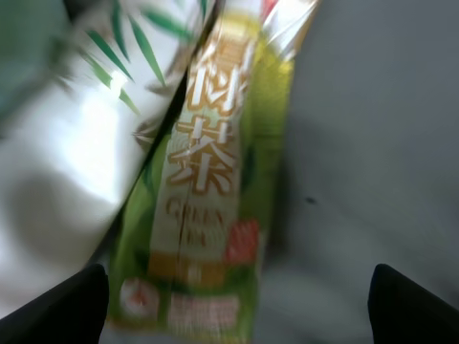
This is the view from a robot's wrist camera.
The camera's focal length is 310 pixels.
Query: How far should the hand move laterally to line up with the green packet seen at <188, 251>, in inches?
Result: Left 0.5 in
